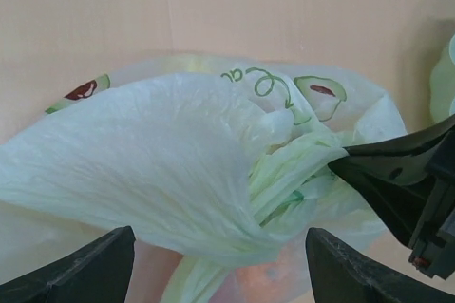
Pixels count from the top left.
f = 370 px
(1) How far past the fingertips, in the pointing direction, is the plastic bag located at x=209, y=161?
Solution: about 6.2cm
